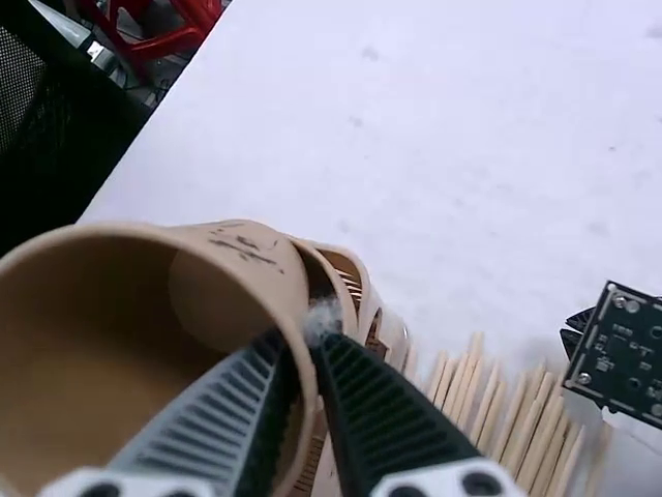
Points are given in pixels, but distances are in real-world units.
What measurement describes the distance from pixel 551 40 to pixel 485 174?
0.12 metres

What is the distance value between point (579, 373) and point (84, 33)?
29.23 inches

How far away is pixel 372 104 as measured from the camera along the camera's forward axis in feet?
1.25

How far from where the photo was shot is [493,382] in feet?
1.00

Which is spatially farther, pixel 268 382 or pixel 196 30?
pixel 196 30

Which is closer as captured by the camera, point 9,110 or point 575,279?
point 575,279

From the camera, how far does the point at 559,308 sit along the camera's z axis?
30.7 centimetres

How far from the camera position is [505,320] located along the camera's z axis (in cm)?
31.3

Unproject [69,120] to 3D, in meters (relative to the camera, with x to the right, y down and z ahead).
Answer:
(-0.344, -0.170, 0.620)

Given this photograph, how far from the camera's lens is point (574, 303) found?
0.30 meters

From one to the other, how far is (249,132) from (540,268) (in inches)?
10.01

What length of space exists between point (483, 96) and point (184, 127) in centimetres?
25.5

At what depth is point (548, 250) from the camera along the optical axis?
12.54 inches

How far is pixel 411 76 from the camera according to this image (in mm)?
378

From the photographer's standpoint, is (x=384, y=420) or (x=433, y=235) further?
(x=433, y=235)

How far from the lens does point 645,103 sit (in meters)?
0.33

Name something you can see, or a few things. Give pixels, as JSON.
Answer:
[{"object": "paper cup", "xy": [115, 312]}]

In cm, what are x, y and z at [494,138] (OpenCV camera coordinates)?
(12.2, -8.2, 34.8)
